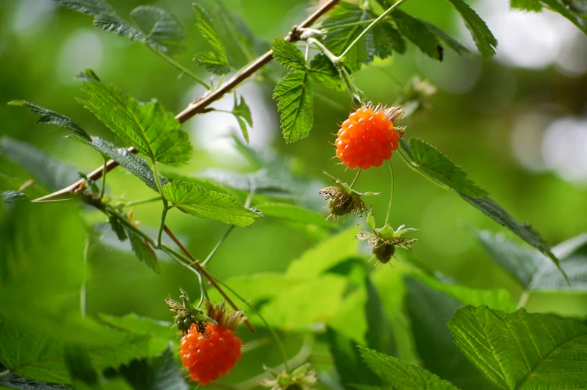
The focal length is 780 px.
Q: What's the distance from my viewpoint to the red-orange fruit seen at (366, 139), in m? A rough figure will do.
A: Roughly 0.21 m.
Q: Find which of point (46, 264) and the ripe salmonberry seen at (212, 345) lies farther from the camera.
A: The ripe salmonberry seen at (212, 345), I'd say.
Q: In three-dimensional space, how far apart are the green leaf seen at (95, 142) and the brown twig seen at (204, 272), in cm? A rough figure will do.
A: 5 cm
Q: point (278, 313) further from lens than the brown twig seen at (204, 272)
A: yep
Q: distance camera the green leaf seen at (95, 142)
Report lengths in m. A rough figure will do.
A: The depth is 0.21 m.
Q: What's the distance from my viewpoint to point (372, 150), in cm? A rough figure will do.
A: Depth: 21 cm.
